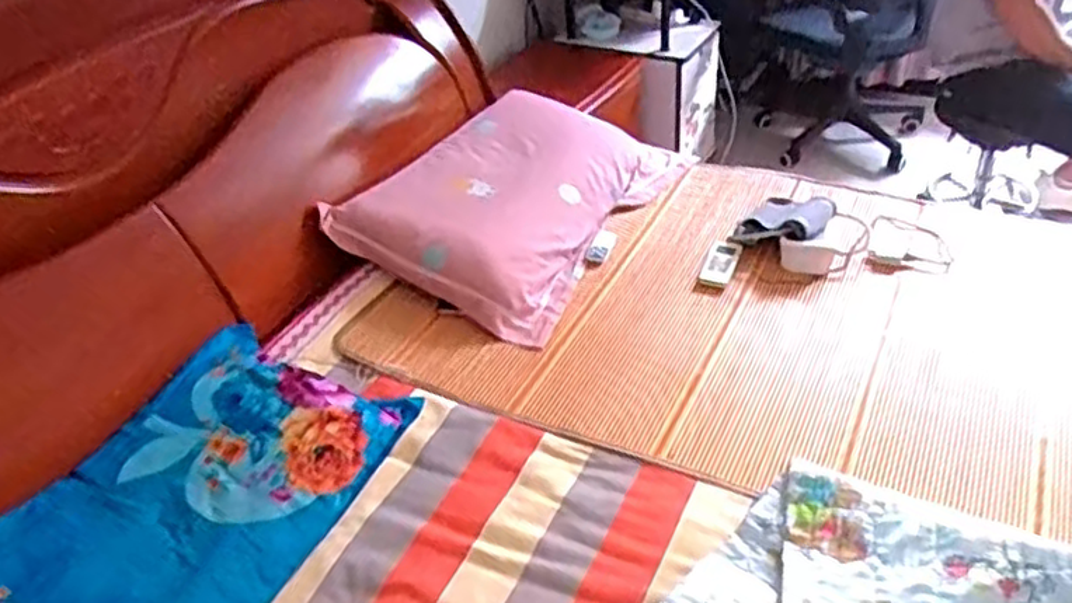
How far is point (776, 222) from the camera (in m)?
1.626
